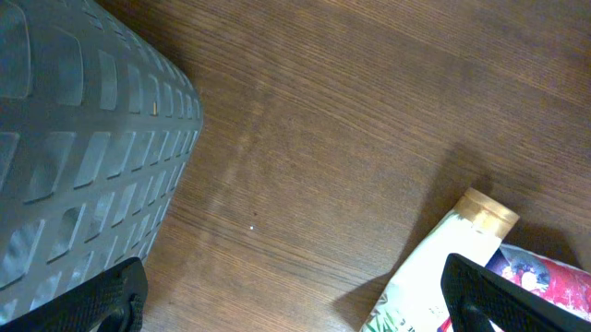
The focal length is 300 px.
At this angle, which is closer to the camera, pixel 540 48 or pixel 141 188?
pixel 141 188

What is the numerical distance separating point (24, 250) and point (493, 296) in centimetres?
15.5

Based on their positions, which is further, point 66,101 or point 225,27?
point 225,27

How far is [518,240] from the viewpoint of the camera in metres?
0.307

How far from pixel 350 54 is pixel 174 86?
17.5 centimetres

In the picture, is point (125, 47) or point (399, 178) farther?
point (399, 178)

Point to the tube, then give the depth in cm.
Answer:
[439, 251], 28.4 cm

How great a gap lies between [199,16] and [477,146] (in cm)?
30.9

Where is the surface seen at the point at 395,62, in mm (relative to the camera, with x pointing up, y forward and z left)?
(103, 296, -98)

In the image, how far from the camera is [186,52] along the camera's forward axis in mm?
305

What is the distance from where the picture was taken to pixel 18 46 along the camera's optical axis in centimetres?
8.9

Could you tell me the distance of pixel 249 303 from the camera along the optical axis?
0.332 metres

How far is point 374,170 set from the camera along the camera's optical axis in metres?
0.308

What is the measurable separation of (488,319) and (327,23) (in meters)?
0.286

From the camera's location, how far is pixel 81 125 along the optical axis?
11.5 centimetres

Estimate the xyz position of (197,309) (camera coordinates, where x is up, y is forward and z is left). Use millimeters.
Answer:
(-162, 337, 112)

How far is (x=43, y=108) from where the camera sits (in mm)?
97

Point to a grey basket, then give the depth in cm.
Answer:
(83, 137), 11.8 cm

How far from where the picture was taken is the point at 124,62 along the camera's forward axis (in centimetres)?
14.0
